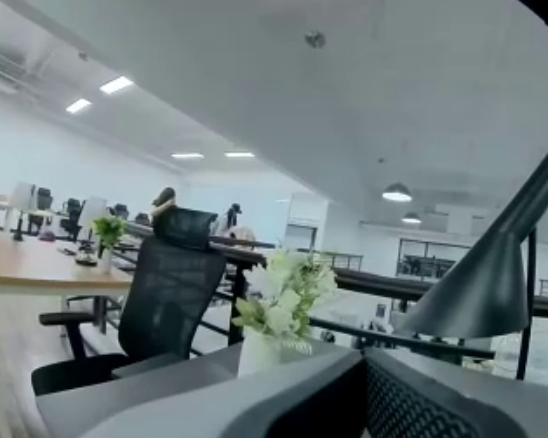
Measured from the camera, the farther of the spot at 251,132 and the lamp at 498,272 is the spot at 251,132.
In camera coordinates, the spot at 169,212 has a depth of 1.22 m.
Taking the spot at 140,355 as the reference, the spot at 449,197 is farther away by 4.46 m.
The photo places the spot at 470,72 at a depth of 2.25 m.
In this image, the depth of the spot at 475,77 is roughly 2.28 m.
